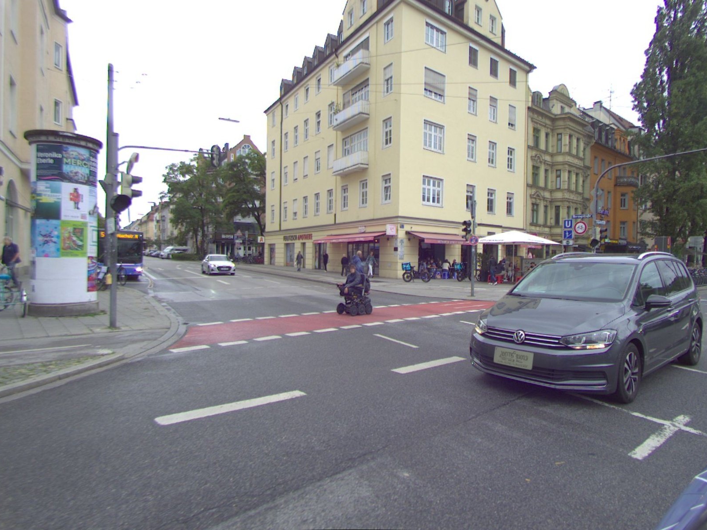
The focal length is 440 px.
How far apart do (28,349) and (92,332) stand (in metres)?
1.61

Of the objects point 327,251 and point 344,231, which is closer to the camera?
point 344,231

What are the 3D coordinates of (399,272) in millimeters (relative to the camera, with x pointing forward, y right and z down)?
(28183, 2969, 450)

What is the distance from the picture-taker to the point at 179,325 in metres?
9.46

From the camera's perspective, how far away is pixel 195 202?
218ft

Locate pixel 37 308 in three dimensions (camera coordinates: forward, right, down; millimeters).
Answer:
(10109, -7223, 963)

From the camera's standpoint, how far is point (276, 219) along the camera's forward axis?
1919 inches

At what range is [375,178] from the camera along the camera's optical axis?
30751 mm

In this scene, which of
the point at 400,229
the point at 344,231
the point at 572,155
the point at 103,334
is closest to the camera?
the point at 103,334

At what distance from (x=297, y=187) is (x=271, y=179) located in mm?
7927

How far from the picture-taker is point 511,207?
3698 centimetres

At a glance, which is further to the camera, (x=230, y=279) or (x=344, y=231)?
(x=344, y=231)

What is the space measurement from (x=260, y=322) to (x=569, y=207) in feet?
130

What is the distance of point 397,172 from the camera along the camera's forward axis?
28.4 meters

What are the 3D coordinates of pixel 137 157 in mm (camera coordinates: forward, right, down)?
(8945, -4406, -2108)

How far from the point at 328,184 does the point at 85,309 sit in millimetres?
28298

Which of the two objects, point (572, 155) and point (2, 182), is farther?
point (572, 155)

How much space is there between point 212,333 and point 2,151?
14345 mm

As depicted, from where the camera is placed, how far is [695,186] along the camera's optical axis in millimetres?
38490

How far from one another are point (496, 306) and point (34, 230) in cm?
1033

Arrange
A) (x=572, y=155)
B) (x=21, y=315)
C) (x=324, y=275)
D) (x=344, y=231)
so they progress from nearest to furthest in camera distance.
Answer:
(x=21, y=315), (x=324, y=275), (x=344, y=231), (x=572, y=155)

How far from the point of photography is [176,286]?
20.5m

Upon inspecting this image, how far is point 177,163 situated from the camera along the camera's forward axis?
7171 centimetres
